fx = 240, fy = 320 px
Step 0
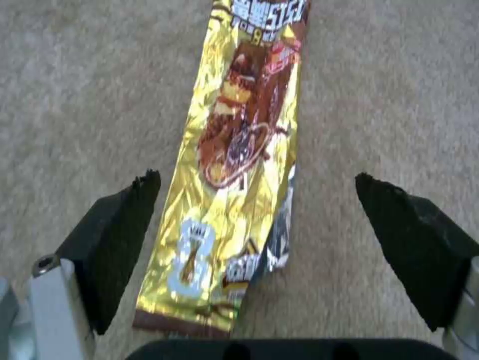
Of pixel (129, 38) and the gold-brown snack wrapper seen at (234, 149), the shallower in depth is the gold-brown snack wrapper seen at (234, 149).
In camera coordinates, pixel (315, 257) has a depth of 6.1 in.
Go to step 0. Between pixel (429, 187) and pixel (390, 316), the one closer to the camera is pixel (390, 316).
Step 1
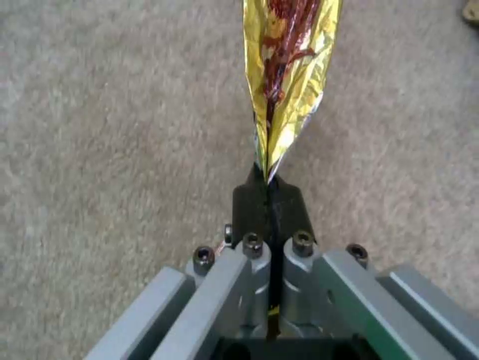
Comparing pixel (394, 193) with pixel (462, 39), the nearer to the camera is pixel (394, 193).
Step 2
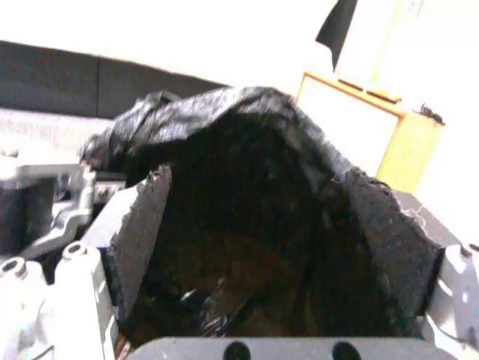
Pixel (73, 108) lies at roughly 26.0 in from the camera.
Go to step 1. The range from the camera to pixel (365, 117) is 6.8 in.
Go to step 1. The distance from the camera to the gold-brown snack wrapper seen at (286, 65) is 4.5 in.
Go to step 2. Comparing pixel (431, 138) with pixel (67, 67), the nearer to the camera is pixel (67, 67).
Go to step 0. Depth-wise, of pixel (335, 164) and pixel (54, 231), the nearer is pixel (54, 231).
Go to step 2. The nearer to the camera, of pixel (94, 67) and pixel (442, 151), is pixel (94, 67).
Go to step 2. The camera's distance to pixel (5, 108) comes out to 22.9 in.
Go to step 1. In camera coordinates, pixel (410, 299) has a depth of 2.7 in.
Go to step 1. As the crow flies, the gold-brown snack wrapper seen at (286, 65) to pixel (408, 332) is 3.5 in.
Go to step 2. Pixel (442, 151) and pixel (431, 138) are 3.8 in apart.
